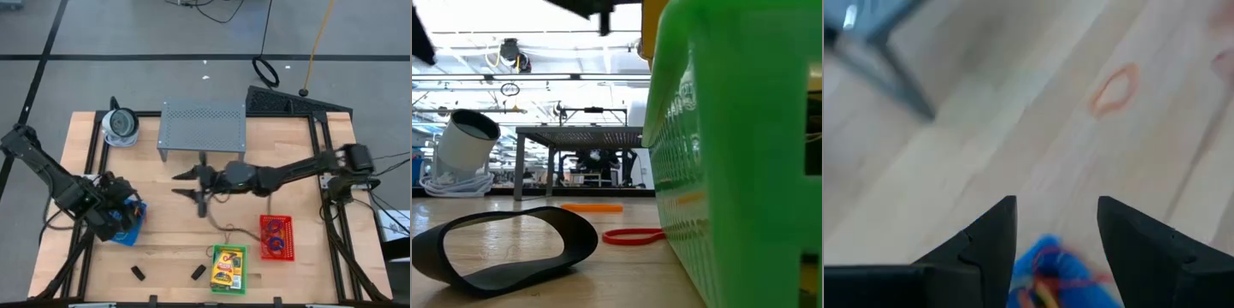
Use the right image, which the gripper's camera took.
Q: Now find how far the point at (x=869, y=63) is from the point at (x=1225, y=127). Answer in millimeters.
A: 444 mm
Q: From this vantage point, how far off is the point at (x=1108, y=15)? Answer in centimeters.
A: 37.2 cm
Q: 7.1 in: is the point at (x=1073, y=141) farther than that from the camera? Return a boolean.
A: true
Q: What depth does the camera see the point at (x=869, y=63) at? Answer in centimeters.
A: 36.7 cm
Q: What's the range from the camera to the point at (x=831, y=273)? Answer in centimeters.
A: 3.5 cm
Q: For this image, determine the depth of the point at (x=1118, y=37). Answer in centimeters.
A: 35.7 cm
